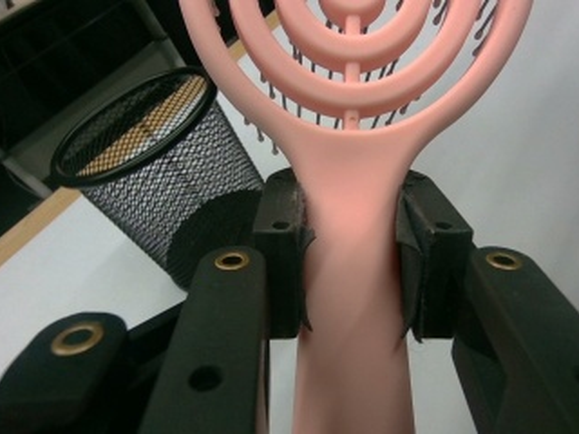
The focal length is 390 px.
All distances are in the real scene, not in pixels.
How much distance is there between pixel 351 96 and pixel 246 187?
0.131 m

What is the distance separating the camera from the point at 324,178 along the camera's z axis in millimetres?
92

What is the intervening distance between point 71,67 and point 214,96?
1716 millimetres

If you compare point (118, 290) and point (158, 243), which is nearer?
point (158, 243)

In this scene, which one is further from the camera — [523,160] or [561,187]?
[523,160]

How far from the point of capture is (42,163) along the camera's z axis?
61.29 inches

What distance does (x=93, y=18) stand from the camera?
1.591m

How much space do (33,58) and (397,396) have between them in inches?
72.47

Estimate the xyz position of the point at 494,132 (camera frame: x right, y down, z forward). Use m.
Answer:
(0.130, -0.053, 0.237)

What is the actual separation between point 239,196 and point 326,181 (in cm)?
12.6

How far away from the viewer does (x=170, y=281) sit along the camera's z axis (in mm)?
260

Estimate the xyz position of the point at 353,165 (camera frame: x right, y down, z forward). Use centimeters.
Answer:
(1.5, -1.2, 9.1)

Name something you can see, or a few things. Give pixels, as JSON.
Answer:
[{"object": "mesh cup", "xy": [154, 170]}]

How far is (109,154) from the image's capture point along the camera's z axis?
222 millimetres

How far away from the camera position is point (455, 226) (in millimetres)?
74

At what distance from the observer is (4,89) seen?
147.6 cm

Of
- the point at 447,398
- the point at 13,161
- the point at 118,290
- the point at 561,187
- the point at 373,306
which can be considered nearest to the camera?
the point at 373,306

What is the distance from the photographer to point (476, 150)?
0.766 feet
